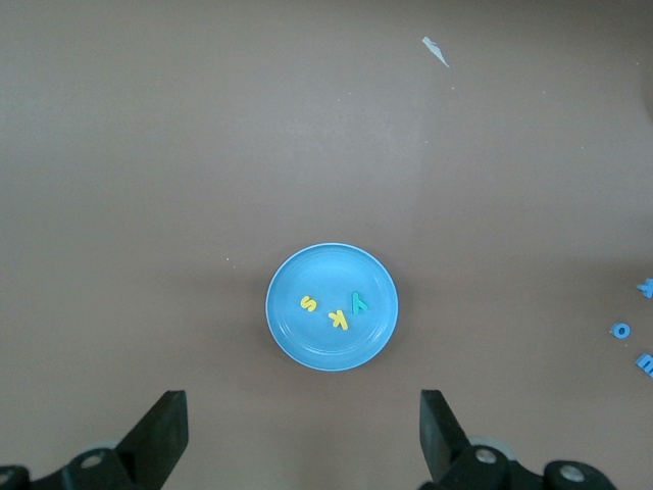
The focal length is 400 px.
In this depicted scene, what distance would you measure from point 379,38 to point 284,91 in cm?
15.5

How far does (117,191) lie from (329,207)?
1.041 feet

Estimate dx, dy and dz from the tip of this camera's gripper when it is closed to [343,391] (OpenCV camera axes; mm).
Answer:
(32, 166, 471)

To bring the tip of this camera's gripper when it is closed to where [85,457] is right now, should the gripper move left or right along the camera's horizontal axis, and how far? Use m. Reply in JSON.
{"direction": "left", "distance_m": 0.054}

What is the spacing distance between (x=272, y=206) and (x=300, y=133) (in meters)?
0.115

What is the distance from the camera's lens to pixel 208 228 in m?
0.598

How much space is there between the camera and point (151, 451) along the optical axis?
120 millimetres

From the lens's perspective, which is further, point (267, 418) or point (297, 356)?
point (267, 418)

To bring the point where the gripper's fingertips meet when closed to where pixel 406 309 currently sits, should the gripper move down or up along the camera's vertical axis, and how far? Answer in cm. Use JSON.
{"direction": "down", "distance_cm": 3.2}

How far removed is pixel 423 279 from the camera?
2.005 feet

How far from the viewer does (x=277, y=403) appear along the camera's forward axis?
638 mm

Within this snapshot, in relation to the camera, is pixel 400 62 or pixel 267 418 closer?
pixel 400 62

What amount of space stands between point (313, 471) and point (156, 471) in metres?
0.611

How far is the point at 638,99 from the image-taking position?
57.5cm

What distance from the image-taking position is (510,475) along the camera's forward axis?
9.8 cm

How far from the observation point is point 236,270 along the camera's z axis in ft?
1.992

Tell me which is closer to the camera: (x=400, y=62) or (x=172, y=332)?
(x=400, y=62)

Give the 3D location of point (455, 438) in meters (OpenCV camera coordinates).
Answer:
(0.037, 0.055, 0.115)

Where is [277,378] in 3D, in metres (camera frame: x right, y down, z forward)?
(-0.084, 0.206, 0.632)

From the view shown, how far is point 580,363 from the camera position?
2.075 ft

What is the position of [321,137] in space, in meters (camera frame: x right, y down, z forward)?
(-0.011, -0.164, 0.580)

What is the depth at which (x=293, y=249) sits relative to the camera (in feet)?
1.979

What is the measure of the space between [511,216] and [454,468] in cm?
56.2

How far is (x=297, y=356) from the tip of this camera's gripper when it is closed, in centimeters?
45.1

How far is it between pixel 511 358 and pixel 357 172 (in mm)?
386
